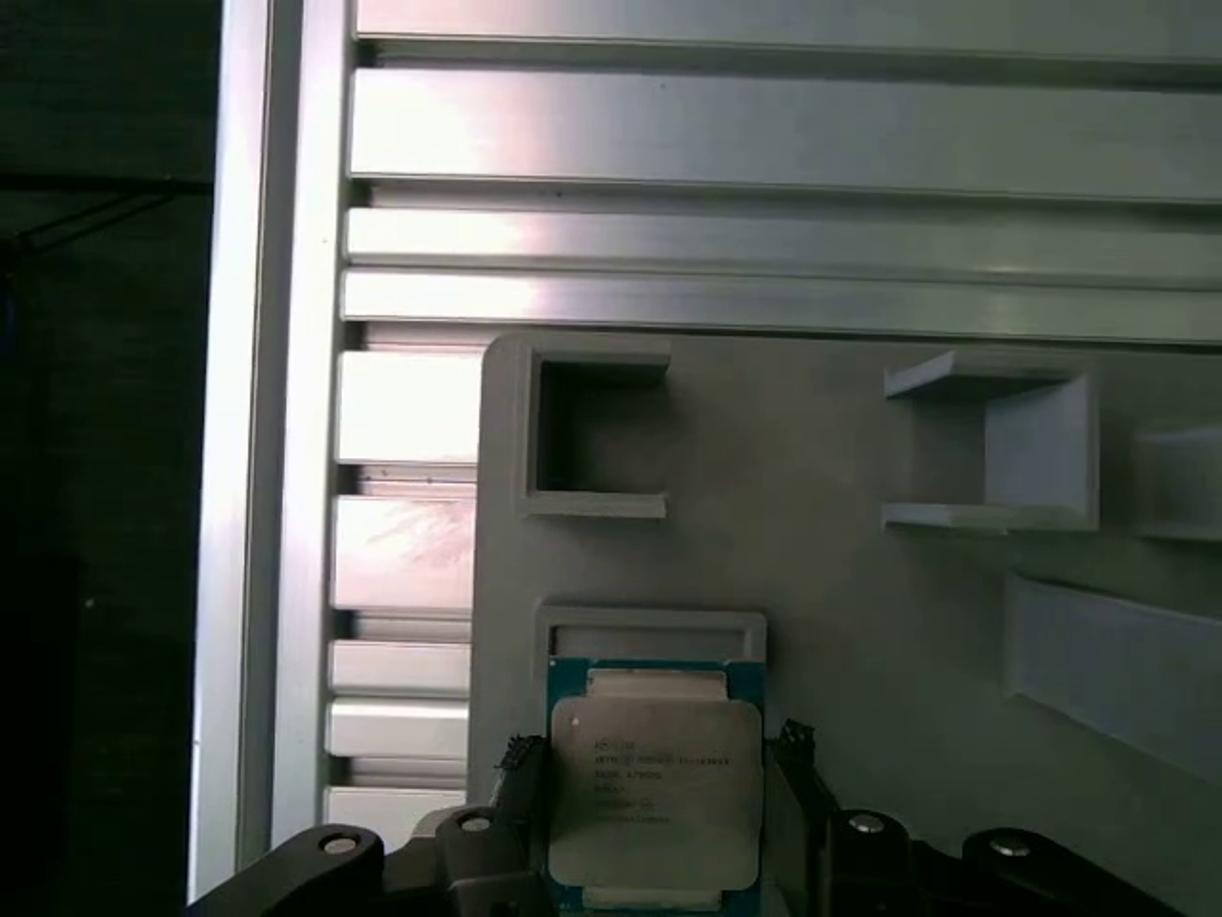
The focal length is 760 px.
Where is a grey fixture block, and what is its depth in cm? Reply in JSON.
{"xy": [1003, 421], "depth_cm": 19.1}
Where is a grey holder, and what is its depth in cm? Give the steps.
Location: (1177, 457)
Edge pixels: (1178, 426), (1178, 539)
Size in pixels = 539 - 426 = 113 px
True size: about 2.8 cm
Distance from the camera = focal length * true size / size in pixels = 760 * 2.8 / 113 = 18.8 cm
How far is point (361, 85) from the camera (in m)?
0.211
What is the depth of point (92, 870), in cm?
103.7
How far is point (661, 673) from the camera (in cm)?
16.4
